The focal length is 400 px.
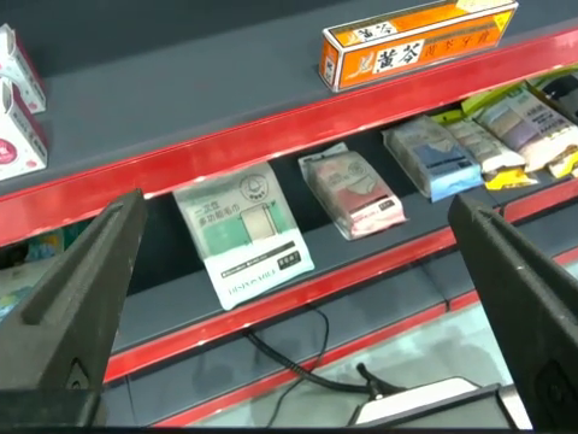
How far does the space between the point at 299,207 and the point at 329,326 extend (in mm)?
403

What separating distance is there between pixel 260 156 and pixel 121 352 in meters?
0.446

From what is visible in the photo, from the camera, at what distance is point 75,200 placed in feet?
1.076

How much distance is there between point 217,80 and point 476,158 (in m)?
0.630

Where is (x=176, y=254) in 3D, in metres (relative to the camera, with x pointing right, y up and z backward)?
(-0.210, -0.071, -0.718)

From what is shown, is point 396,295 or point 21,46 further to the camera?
point 396,295

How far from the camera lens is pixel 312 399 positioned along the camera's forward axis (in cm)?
112.4

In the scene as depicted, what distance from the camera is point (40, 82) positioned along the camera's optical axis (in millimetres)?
365

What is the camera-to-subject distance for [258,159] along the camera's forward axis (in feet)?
1.221

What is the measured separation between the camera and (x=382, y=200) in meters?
0.754

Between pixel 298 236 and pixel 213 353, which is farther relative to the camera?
pixel 213 353

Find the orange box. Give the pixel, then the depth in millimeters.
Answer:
[416, 44], 367 millimeters

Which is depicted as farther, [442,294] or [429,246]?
[442,294]

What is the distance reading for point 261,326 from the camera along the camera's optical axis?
1.021 m

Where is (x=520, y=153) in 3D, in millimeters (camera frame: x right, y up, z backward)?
(480, 131, -845)

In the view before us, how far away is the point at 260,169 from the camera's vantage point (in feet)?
2.256

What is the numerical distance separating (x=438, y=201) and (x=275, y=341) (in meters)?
0.524

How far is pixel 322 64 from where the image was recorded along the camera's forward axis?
381 mm
